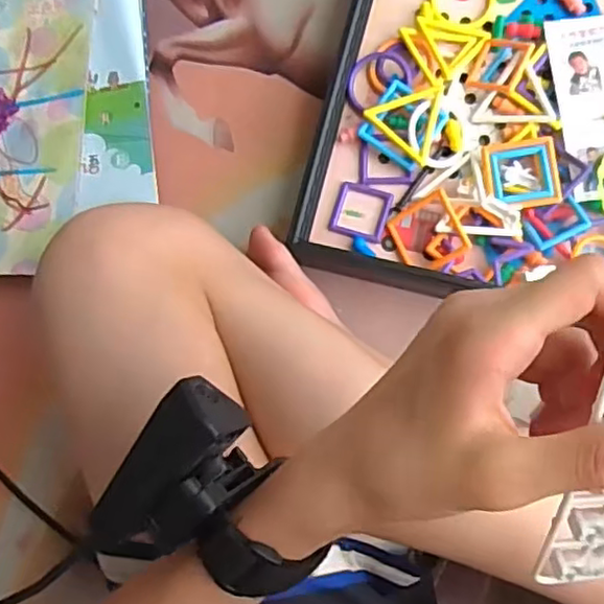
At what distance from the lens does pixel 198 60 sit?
52.0 cm

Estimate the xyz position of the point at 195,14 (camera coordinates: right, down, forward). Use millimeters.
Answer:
(-83, -226, 528)

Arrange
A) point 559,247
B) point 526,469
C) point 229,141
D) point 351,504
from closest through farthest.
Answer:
point 526,469
point 351,504
point 559,247
point 229,141

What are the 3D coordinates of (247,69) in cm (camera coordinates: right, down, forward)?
(-4.2, -17.9, 51.7)

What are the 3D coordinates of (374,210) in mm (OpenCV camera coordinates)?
(53, -66, 483)

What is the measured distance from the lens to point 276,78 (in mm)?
513

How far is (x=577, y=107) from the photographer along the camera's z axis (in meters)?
0.463

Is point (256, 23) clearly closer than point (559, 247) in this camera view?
No

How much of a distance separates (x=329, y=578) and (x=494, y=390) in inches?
8.13

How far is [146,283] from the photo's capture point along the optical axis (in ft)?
1.097

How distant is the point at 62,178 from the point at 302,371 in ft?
0.842

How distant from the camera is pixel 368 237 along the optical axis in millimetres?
479

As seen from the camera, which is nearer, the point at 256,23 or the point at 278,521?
the point at 278,521

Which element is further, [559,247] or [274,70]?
[274,70]

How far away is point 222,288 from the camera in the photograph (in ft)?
1.151

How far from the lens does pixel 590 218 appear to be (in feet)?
1.487

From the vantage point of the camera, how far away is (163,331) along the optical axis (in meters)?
0.331

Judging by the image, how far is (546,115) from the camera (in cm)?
46.4

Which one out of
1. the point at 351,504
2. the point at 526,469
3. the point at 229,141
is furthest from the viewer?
the point at 229,141

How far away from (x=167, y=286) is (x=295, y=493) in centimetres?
14.3

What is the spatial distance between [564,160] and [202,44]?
0.288m

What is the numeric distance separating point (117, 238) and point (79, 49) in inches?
9.61

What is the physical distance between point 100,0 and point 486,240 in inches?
13.57
